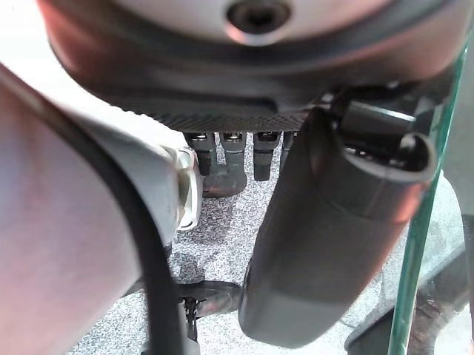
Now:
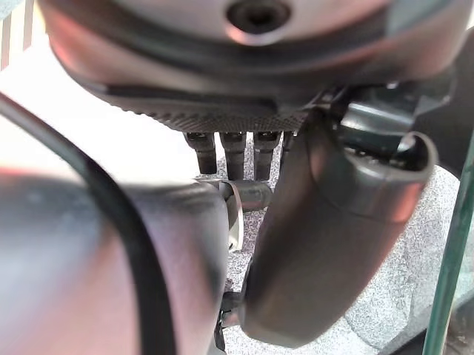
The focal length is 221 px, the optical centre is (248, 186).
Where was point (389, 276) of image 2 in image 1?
hidden
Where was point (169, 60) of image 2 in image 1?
on the gripper
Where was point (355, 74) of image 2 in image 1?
on the gripper
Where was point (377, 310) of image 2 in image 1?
hidden
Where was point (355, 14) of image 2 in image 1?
on the gripper
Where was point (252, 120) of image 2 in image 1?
on the gripper
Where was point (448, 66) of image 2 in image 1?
on the gripper
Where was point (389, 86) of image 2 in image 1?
on the gripper
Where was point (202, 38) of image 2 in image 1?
on the gripper
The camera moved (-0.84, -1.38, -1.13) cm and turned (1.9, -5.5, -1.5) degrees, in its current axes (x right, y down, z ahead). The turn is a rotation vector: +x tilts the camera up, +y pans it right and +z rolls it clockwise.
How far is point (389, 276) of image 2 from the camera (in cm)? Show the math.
In image 1: hidden, so can't triangulate
Depth ≈ 61.6 cm
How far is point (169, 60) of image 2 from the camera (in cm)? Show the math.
In image 1: it moves with the camera, so can't triangulate
Depth ≈ 4.8 cm
